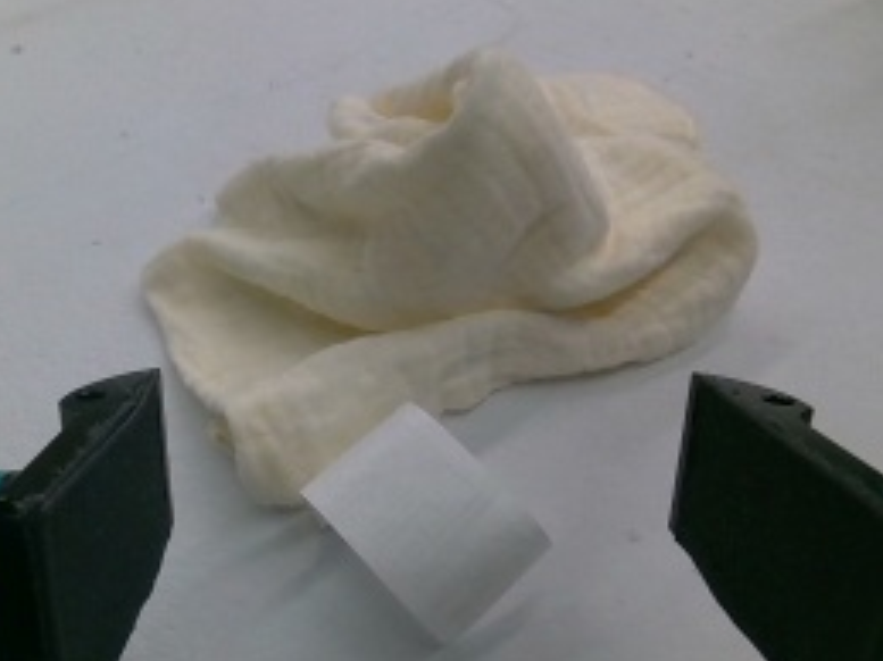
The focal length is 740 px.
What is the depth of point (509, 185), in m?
0.178
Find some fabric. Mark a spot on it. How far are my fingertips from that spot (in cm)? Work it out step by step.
Where the fingertips would meet: at (414, 430), depth ~ 11.4 cm
Fabric: at (502, 240), depth ~ 18.4 cm
Ahead = object depth - fingertip depth = 18.4 - 11.4 = 7.0 cm
Right of the fingertips ~ 2.8 cm
Down from the fingertips ~ -4.3 cm
Distance = sqrt(ahead**2 + right**2 + down**2) = sqrt(7.0**2 + 2.8**2 + (-4.3)**2) = 8.7 cm
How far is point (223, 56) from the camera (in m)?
0.328
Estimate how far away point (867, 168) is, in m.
0.262
